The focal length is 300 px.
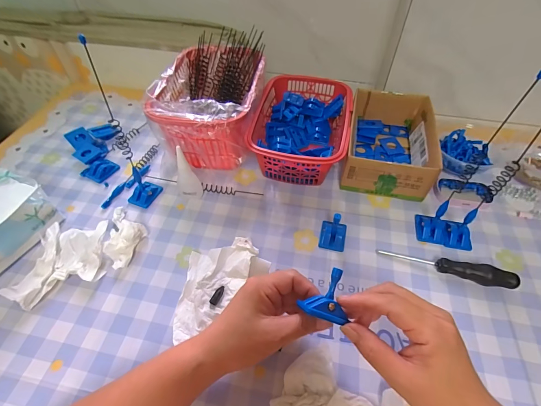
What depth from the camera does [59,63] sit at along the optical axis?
65.1 centimetres

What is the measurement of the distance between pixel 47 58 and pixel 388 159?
725 millimetres

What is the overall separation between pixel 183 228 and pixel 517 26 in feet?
1.888

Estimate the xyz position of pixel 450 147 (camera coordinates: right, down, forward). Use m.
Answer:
(0.296, -0.092, 0.496)

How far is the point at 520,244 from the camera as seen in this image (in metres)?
0.411

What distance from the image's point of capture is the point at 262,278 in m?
0.286

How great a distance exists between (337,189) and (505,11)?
1.162 feet

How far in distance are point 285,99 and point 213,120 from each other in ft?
0.616

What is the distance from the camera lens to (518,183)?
47.7 cm

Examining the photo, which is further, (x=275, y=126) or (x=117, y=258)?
(x=275, y=126)

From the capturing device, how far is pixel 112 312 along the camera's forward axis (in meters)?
0.356

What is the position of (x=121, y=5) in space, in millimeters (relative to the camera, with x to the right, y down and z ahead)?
(-315, -418, 639)

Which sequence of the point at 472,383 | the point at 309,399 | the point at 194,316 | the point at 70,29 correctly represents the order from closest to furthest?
the point at 472,383 < the point at 309,399 < the point at 194,316 < the point at 70,29

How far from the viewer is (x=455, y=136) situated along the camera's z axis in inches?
20.22

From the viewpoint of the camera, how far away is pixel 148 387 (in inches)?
9.87

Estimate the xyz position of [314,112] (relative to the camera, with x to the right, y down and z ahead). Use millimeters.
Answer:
(80, -163, 545)

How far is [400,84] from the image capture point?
0.543 metres

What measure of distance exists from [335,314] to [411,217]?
244 mm

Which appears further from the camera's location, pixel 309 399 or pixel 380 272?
pixel 380 272

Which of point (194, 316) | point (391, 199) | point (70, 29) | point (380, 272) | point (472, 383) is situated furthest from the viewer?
point (70, 29)

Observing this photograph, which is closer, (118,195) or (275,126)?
(118,195)

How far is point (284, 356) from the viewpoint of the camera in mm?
326

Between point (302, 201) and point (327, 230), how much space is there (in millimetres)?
69
